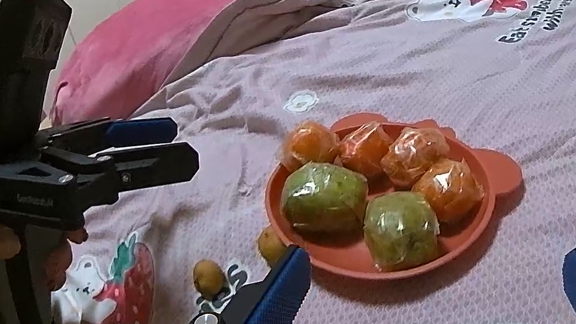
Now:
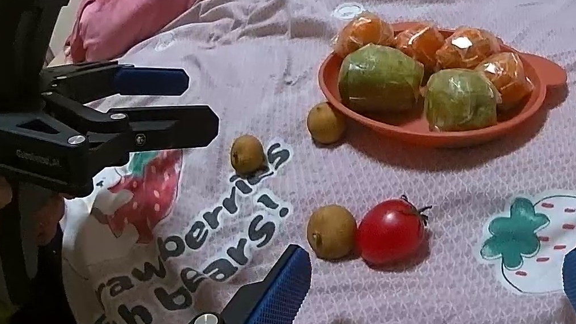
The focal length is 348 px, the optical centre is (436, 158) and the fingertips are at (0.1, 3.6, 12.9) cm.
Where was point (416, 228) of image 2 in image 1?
out of view
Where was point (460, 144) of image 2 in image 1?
[399, 279]
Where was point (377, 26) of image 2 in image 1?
[317, 138]
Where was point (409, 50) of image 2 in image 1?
[353, 161]
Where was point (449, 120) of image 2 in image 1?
[385, 261]
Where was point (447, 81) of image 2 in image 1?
[379, 219]
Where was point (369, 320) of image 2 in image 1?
out of view
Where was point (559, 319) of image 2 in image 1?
out of view
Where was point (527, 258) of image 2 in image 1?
out of view
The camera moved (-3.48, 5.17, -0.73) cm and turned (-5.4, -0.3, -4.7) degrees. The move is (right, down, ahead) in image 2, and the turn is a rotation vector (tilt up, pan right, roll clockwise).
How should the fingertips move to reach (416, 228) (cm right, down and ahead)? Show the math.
Same point in image 1: out of view, so can't triangulate
Estimated depth ≈ 15.5 cm
Right of the camera = (x − centre x) × depth / focal length = (416 − 436) × 15.5 / 348 = -0.9 cm
Down from the camera = (y − centre y) × depth / focal length = (228 − 158) × 15.5 / 348 = 3.1 cm
From the fingertips = (right, down, depth) − fingertips = (-0.9, 3.1, 15.5) − (0.1, 3.6, 12.9) = (-1.0, -0.5, 2.6) cm
Between the fingers? no
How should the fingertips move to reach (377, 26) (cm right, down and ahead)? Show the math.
Same point in image 1: (317, 138)
Lens distortion: too large to triangulate
Estimated depth ≈ 22.9 cm
Right of the camera ≈ -4.1 cm
Down from the camera ≈ -9.3 cm
From the fingertips = (right, down, depth) − fingertips = (-4.1, -9.3, 22.9) − (0.1, 3.6, 12.9) = (-4.2, -12.9, 10.0) cm
Between the fingers? no
